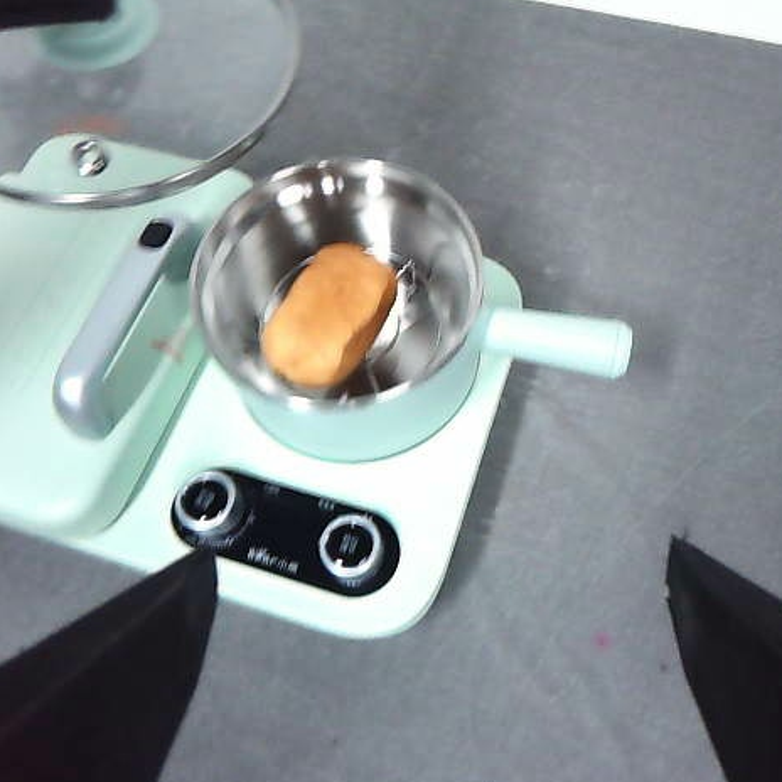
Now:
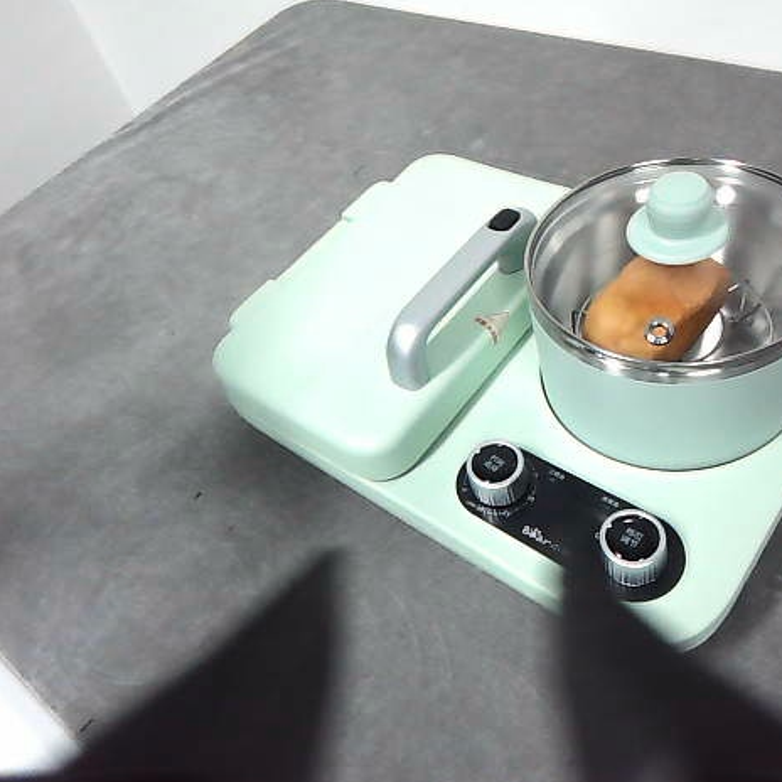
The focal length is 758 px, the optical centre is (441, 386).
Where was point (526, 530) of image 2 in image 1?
[252, 551]
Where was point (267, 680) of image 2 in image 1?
on the gripper
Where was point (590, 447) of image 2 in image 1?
[299, 452]
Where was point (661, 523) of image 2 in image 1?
[373, 520]
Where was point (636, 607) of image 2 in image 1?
[363, 606]
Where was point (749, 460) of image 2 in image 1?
[442, 433]
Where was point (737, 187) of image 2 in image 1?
[384, 179]
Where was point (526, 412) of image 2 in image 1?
[228, 428]
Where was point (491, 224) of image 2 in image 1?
[142, 240]
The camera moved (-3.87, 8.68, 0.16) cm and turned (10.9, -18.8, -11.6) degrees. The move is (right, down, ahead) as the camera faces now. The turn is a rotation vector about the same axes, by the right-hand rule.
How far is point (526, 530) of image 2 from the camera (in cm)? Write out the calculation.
Match in image 1: (252, 551)
Lens distortion: small
With the camera's turn undone = (252, 551) rotated by (-10.9, 18.8, 11.6) degrees = (455, 684)
Parallax in y = 684 − 530 = 154 px
Pixels from centre = 684 − 386 = 298 px
Depth = (focal length × move down − pixels from centre × move ahead) ÷ parallax = (758 × 8.68 − 298 × 0.16) ÷ 154 = (6579.44 − 47.68) ÷ 154 = 6531.76 ÷ 154 = 42.4 cm
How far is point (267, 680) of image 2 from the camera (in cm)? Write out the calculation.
Match in image 1: it moves with the camera, so can't triangulate
Depth ≈ 8.2 cm
